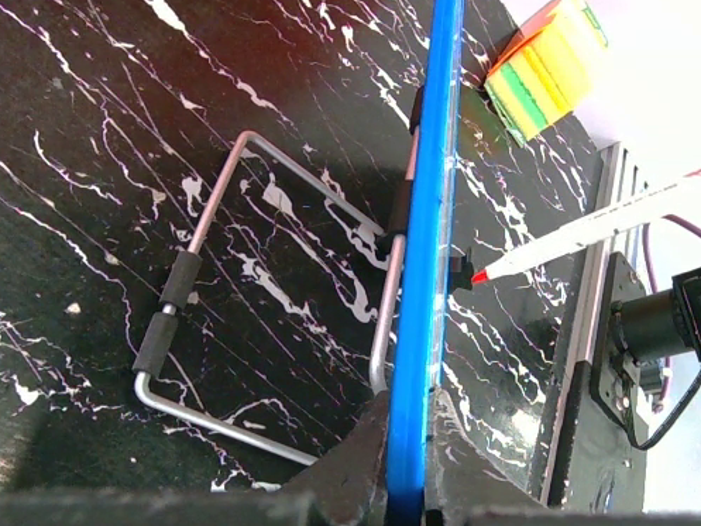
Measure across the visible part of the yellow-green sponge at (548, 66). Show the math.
Real span ≈ 7.9 cm
Endpoints: (523, 37), (580, 102)
Apparent span = √((580 − 523)² + (102 − 37)²) = 86 px
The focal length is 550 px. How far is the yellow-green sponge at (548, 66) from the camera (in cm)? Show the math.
Distance from the camera = focal length × real span ÷ apparent span = 550 × 7.9 ÷ 86 = 50.5 cm
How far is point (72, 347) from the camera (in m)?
0.21
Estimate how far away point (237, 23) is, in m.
0.31
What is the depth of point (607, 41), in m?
0.61
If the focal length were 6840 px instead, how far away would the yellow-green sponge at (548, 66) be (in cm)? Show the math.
Distance from the camera = focal length × real span ÷ apparent span = 6840 × 7.9 ÷ 86 = 628.3 cm
